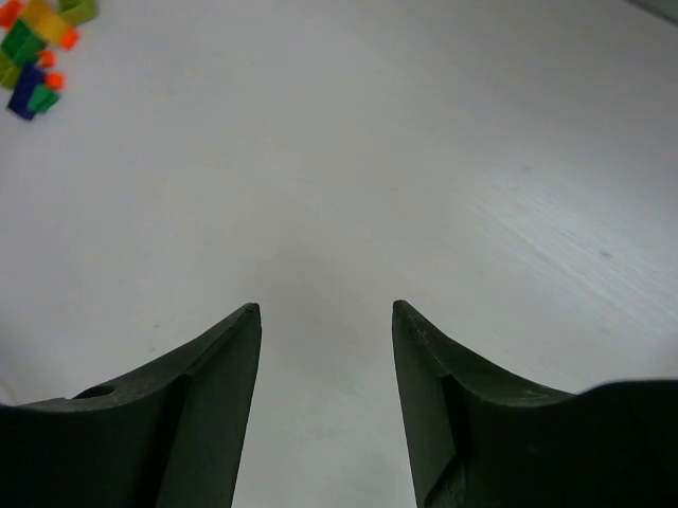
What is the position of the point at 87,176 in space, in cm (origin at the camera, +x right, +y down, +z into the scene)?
(-29.1, -9.3, 47.6)

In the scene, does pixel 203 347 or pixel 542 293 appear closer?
pixel 203 347

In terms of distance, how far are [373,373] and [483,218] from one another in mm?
169

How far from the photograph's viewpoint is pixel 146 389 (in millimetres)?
76

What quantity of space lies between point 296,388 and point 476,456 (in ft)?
1.192

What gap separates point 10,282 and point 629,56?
690 millimetres

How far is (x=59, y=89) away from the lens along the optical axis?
48.5 centimetres

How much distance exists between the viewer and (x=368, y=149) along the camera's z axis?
0.383 metres

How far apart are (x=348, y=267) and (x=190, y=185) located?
0.624 feet

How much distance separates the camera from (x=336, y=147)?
15.39 inches

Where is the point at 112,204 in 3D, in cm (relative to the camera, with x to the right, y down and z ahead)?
(-25.6, -5.9, 46.6)

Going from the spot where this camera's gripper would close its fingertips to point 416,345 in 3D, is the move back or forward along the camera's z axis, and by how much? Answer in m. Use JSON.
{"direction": "back", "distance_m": 0.047}

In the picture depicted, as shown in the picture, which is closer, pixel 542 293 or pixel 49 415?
pixel 49 415

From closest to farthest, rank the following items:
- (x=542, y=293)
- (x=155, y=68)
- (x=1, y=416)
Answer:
1. (x=1, y=416)
2. (x=542, y=293)
3. (x=155, y=68)

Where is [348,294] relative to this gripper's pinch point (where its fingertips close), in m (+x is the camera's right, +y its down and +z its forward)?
(0.012, 0.016, 0.240)

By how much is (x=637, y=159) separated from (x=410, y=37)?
0.213 m

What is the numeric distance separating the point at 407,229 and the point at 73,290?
0.392 metres

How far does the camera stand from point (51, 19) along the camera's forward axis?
472 mm

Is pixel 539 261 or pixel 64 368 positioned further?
pixel 64 368

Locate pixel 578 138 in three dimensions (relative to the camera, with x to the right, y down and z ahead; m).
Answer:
(0.192, -0.096, 0.335)

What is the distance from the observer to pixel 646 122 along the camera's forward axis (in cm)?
32.2

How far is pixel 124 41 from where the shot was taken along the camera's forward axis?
0.460 meters

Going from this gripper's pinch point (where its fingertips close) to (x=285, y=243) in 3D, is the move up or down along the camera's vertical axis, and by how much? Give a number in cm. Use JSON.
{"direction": "up", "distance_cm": 3.2}

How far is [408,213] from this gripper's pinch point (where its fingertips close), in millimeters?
240

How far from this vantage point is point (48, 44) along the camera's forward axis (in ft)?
1.611

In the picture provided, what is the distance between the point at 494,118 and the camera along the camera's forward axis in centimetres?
35.2

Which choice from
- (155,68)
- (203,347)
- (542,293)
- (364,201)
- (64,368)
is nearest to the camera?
(203,347)
